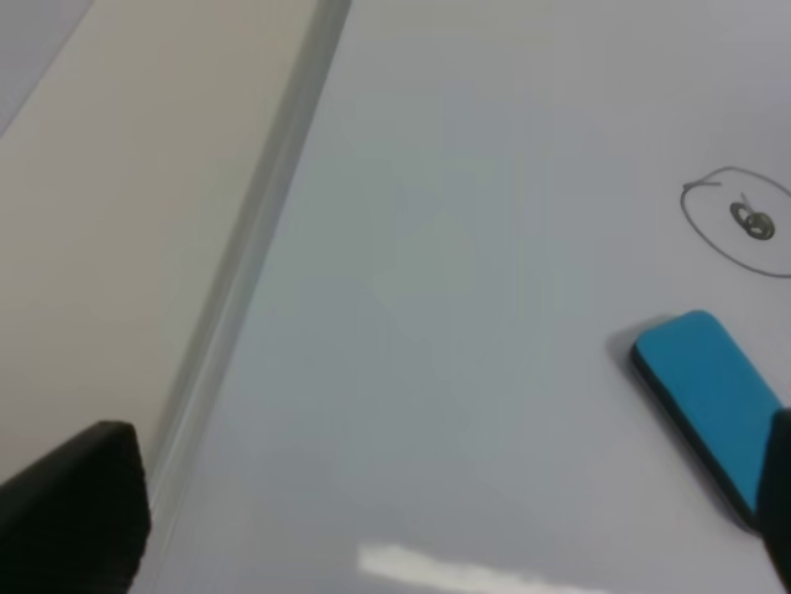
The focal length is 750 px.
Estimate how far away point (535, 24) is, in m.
0.519
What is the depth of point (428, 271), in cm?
40.5
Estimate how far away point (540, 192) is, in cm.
44.0
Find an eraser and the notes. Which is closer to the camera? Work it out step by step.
Eraser: pixel (711, 402), depth ≈ 36.0 cm
Notes: pixel (745, 219), depth ≈ 44.3 cm
Comparison: 36.0 < 44.3
Answer: eraser
